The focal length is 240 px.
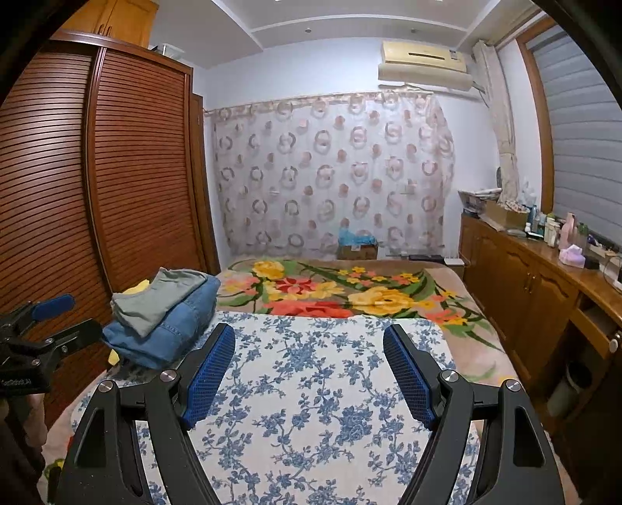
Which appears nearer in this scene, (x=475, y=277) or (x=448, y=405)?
(x=448, y=405)

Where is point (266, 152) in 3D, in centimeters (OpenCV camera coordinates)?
(-38.7, -108.8, 212.9)

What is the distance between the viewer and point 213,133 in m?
2.146

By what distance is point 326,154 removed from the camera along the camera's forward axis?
2.048m

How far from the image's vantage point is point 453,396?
0.066 metres

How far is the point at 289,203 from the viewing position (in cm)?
227.0

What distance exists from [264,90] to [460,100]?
74.17 inches

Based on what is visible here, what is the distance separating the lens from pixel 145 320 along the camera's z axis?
40.2 cm

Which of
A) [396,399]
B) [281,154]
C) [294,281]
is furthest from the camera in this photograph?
[281,154]

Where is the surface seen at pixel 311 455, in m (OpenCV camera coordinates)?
(0.005, 0.247, 0.253)

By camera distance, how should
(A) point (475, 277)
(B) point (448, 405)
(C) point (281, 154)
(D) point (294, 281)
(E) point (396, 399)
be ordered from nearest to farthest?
(B) point (448, 405)
(E) point (396, 399)
(D) point (294, 281)
(A) point (475, 277)
(C) point (281, 154)

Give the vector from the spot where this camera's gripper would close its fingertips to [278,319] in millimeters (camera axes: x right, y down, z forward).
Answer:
(-72, 89, 446)

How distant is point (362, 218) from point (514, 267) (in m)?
1.388

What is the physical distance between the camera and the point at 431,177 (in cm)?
190.9

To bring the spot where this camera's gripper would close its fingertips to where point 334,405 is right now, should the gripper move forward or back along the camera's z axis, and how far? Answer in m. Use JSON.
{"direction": "forward", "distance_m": 0.204}

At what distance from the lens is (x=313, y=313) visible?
42.30 inches

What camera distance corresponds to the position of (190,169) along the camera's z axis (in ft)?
4.260

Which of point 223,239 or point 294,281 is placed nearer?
point 294,281

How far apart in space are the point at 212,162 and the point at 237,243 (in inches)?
36.03

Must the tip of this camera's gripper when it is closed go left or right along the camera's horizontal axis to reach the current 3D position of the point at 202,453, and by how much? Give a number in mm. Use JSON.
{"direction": "left", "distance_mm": 151}

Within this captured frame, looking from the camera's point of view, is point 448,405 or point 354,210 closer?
point 448,405

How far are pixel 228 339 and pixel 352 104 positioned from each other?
2320 mm

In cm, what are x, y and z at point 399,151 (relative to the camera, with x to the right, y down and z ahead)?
(80.8, -102.4, 190.6)

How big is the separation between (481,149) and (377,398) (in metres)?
2.425

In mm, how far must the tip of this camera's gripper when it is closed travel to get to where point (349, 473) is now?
242

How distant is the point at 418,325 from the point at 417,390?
18.72 inches

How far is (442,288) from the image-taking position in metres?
1.219
